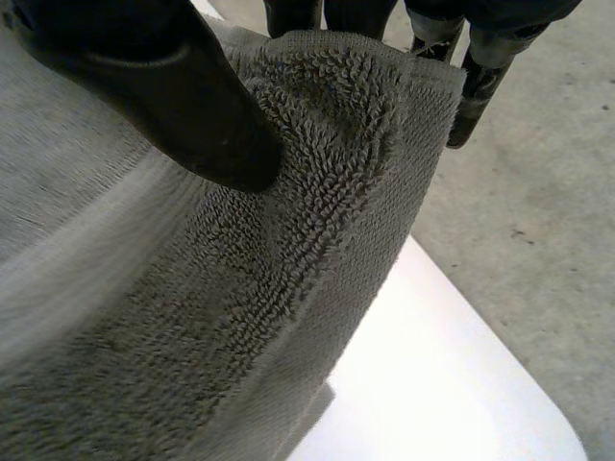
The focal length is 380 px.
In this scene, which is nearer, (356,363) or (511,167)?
(356,363)

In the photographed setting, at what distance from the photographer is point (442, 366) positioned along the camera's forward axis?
1.256 ft

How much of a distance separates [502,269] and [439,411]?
0.23m

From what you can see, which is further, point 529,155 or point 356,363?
point 529,155

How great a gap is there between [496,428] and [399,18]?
50.7 cm

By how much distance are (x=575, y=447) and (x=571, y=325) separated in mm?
139

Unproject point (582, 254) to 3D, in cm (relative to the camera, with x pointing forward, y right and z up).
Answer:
(43.9, 32.6, -3.2)

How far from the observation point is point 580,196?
43.3 centimetres

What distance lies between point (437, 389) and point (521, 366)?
0.656ft

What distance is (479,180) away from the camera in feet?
1.60

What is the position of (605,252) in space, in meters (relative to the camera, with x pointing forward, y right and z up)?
(0.428, 0.344, -0.028)

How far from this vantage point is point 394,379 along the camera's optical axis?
333mm

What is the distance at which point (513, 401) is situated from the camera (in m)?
0.42

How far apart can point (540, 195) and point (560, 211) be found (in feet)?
0.09

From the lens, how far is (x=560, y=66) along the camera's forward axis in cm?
42.7

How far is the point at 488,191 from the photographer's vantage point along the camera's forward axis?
483mm

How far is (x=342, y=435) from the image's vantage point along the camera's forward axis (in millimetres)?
274

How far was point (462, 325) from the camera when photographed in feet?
1.51

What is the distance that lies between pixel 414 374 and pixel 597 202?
293 mm

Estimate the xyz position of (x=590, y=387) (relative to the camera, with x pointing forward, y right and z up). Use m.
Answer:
(0.453, 0.346, -0.193)

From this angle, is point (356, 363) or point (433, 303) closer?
point (356, 363)
